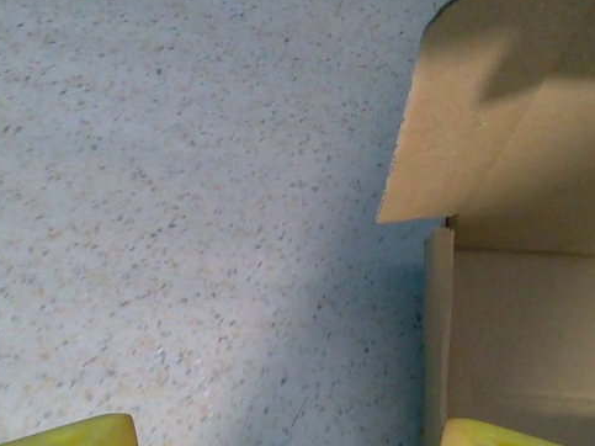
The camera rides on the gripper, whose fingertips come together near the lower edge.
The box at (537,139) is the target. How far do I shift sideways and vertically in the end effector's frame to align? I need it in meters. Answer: Right: 0.092 m, up: 0.035 m
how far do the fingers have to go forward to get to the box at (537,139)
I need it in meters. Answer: 0.115 m
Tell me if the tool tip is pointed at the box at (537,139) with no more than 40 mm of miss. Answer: Nope
